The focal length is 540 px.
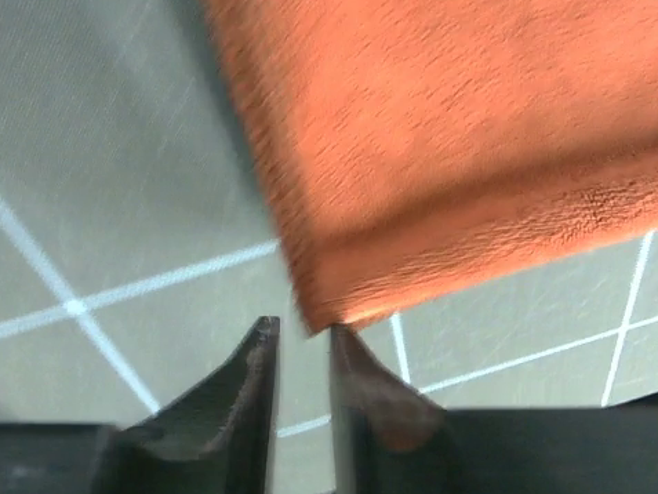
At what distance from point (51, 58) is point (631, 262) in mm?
218

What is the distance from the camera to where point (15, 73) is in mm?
128

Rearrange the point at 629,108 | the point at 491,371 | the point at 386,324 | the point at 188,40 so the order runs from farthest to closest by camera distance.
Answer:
1. the point at 491,371
2. the point at 386,324
3. the point at 629,108
4. the point at 188,40

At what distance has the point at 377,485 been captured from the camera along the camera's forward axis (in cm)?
6.3

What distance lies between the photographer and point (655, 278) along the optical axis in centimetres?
23.2

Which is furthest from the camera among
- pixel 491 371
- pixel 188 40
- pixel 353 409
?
pixel 491 371

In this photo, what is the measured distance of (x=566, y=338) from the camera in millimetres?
248

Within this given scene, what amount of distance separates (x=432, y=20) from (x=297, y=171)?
0.165 feet

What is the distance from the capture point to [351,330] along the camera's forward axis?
0.434 feet

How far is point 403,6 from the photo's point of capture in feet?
0.421

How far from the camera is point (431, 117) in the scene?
0.148m

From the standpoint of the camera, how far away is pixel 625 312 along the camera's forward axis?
244 millimetres

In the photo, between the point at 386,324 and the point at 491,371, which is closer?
the point at 386,324

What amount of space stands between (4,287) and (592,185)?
0.186m

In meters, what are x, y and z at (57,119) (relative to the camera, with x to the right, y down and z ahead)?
(-0.070, -0.033, 0.137)

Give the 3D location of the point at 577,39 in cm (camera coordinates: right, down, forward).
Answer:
(6.4, -5.4, 14.3)

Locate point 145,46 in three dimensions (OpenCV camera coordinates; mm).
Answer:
(-45, -49, 131)

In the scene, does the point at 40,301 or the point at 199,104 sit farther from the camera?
the point at 40,301

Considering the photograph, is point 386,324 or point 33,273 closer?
point 33,273

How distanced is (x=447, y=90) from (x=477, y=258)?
0.053 meters

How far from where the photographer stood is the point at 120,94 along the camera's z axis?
0.449 ft

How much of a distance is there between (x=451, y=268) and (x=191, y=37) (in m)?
0.098

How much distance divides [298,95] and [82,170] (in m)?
0.064
